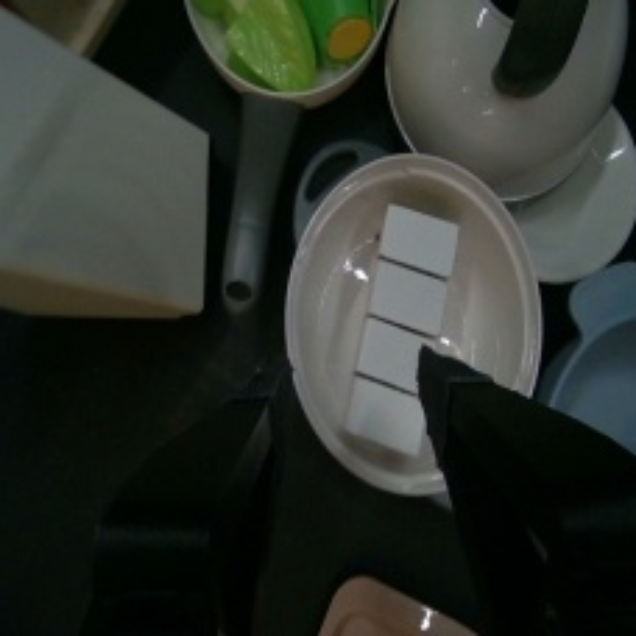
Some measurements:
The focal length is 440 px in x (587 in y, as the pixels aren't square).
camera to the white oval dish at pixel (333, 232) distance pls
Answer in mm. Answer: 222
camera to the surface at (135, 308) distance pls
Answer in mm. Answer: 224
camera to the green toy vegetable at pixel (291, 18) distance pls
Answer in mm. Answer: 238
